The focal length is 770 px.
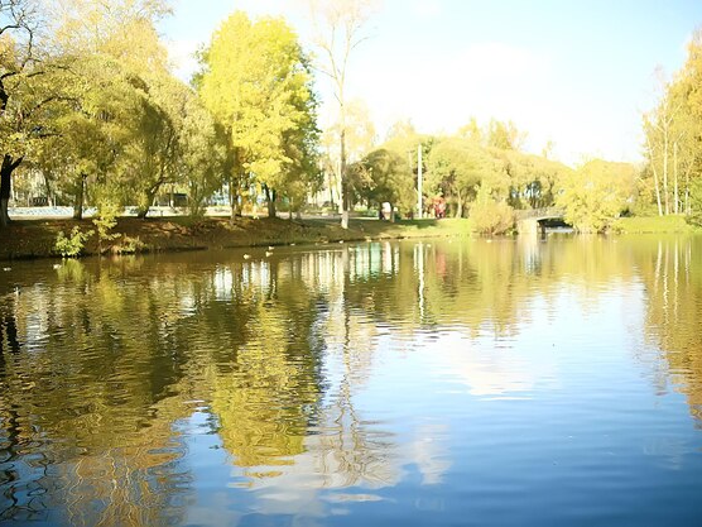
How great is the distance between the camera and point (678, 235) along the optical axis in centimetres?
7440

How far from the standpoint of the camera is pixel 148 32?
61.8 metres

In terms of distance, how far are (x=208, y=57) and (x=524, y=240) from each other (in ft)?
105

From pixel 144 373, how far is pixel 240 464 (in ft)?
17.4

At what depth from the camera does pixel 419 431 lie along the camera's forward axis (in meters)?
9.54

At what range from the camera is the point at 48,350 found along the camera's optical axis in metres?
15.6

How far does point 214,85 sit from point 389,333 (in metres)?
47.5

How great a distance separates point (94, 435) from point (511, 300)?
15.4 metres

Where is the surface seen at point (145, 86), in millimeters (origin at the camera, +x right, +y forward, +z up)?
(-13943, 52407, 12014)

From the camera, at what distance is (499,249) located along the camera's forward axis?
52807 mm

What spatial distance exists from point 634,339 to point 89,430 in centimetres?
1095

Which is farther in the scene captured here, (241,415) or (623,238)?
(623,238)

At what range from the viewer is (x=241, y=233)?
61.6 m

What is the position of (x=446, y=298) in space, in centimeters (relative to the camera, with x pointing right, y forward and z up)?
(290, 2334, -108)

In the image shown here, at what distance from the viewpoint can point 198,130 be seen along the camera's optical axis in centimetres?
5274

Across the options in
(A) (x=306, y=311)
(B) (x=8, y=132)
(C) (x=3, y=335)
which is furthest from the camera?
(B) (x=8, y=132)

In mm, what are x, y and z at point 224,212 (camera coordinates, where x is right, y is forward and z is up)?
(-12776, 77550, 5086)

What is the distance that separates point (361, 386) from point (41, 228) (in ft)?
134

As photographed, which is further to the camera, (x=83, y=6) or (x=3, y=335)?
(x=83, y=6)

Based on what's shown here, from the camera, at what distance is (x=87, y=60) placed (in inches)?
1854

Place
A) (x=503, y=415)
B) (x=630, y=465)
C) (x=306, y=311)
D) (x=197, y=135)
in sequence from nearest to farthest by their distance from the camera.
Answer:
(x=630, y=465) < (x=503, y=415) < (x=306, y=311) < (x=197, y=135)

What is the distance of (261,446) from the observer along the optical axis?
905 centimetres

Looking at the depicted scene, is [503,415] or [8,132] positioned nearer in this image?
[503,415]
